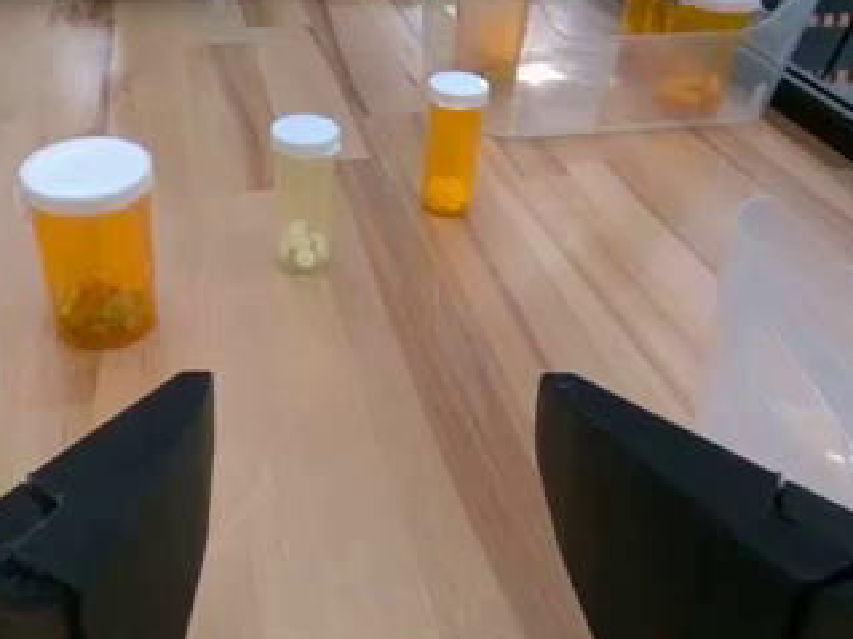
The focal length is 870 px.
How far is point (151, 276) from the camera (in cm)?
32.6
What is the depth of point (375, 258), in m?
0.381
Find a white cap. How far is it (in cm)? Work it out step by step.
Position in the image: (86, 175)
Endpoints: (20, 176), (151, 176)
Apparent span = 151 - 20 = 131 px
Real span ~ 4.4 cm
Distance from the camera = focal length * real span / apparent span = 870 * 4.4 / 131 = 29.2 cm
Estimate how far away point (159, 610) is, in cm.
7.8
